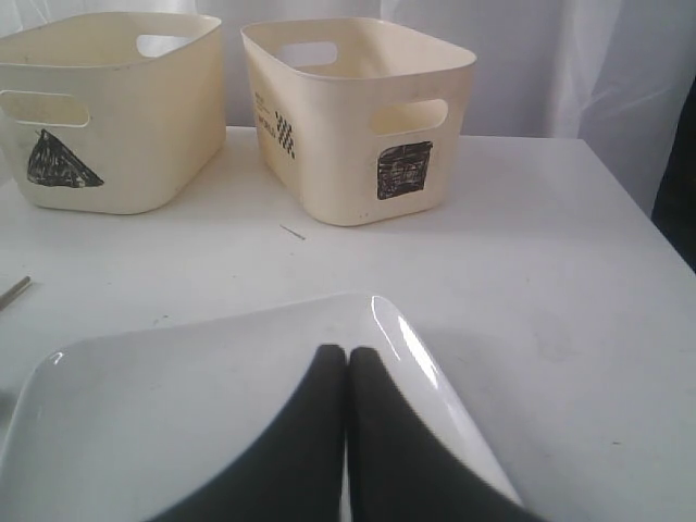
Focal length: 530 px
**The surface at column 166, row 414 — depth in mm?**
About 336 mm.

**Along the camera's depth axis, how much farther is the surface at column 351, row 296 than the surface at column 77, row 485 in mm?**
About 117 mm.

**How much extra distance from the camera does the surface at column 42, row 52 have compared with the surface at column 359, row 262 in mm?**
About 77 mm.

**I want to know how far the surface at column 666, row 280 is from the camera. Measure in mm.**
About 463 mm.

**From the camera, how far is the surface at column 168, row 458 in mm?**
About 310 mm.

